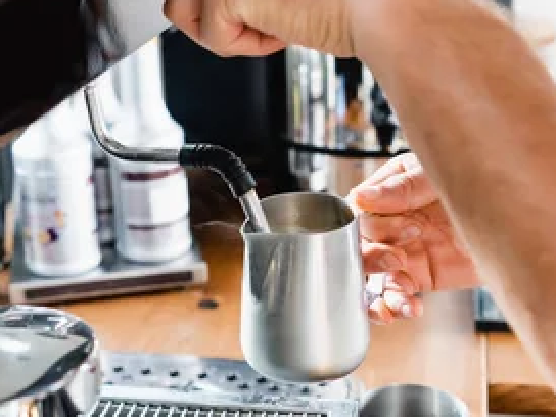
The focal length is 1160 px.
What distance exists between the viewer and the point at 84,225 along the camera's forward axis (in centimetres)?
127

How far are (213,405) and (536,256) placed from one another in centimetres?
49

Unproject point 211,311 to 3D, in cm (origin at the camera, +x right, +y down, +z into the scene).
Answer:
(-7, 11, 124)

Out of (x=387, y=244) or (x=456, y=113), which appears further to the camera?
(x=387, y=244)

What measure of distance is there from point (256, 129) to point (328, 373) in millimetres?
1013

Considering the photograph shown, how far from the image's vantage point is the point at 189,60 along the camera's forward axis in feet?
5.48

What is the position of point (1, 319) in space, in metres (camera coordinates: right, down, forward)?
(-0.12, 0.05, 0.50)

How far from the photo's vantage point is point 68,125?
4.03ft

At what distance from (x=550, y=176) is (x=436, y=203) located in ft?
1.24

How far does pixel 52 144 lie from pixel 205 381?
0.36 metres

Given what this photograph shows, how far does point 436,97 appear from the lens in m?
0.52

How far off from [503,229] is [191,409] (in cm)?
49

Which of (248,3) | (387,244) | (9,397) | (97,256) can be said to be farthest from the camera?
(97,256)

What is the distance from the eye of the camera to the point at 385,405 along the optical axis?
927mm

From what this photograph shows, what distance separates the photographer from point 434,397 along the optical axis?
3.06 feet

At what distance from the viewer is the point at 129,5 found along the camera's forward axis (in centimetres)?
54

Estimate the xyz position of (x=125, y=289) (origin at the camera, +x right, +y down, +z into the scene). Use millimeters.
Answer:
(-169, 89, 1285)

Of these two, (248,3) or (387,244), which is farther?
(387,244)

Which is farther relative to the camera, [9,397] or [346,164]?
[346,164]

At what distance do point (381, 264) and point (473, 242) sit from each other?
37 centimetres

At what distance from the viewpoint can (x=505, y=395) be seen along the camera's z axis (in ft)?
3.92

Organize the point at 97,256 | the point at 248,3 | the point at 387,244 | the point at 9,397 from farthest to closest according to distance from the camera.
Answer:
1. the point at 97,256
2. the point at 387,244
3. the point at 248,3
4. the point at 9,397

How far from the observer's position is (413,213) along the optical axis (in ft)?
2.82
